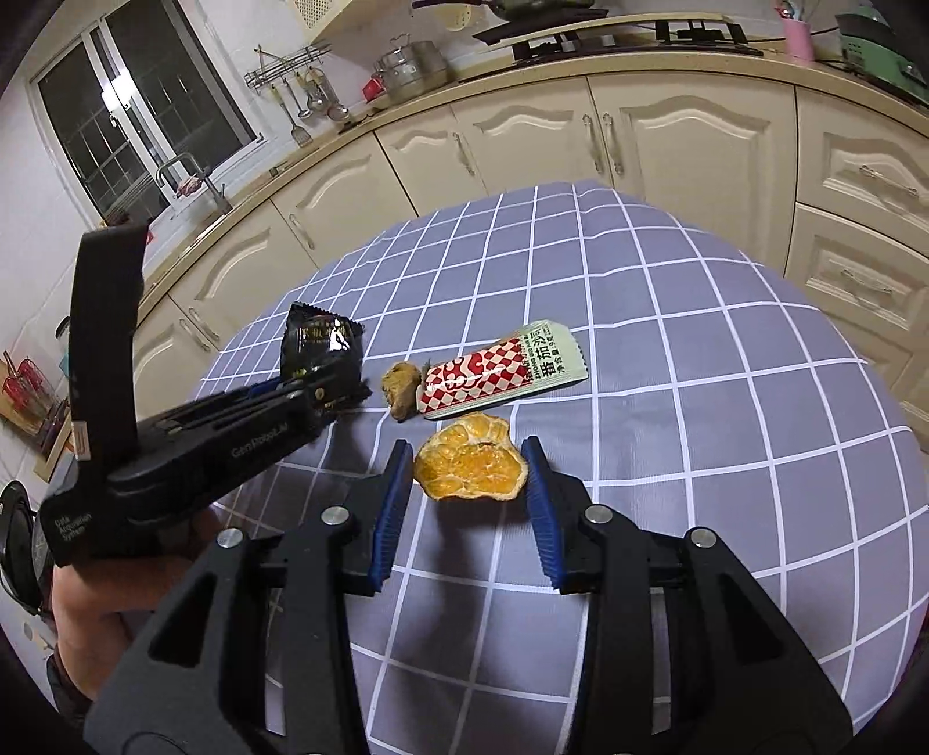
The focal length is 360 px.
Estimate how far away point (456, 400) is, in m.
0.157
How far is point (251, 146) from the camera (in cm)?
122.6
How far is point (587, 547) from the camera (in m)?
0.071
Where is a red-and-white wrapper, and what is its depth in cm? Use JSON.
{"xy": [540, 358], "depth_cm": 15.4}
